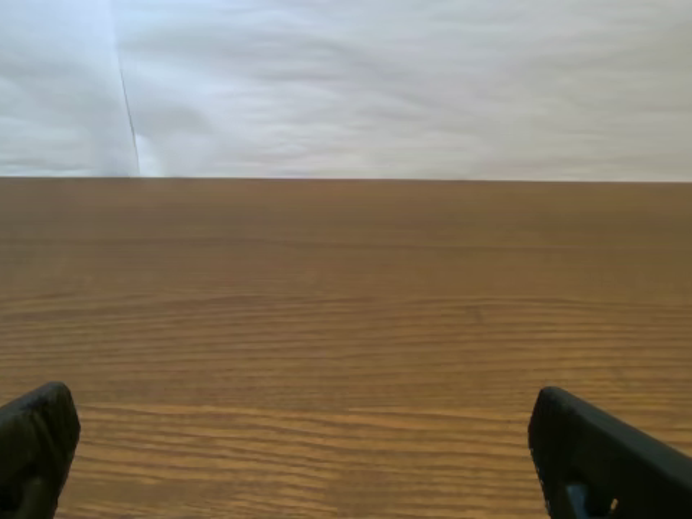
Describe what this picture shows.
A brown wood-grain surface with a pale, slightly wrinkled backdrop behind it, and two dark gripper fingers at the lower corners.
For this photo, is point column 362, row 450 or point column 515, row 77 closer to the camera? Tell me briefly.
Pretty sure it's point column 362, row 450.
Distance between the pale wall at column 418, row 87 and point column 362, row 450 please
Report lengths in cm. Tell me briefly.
About 44.2 cm apart.
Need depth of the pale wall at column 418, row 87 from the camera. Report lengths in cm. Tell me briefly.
It's 58.0 cm away.
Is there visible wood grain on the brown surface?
Yes, it is visible.
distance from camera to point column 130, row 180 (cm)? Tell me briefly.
The depth is 60.8 cm.
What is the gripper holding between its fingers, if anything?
Nothing
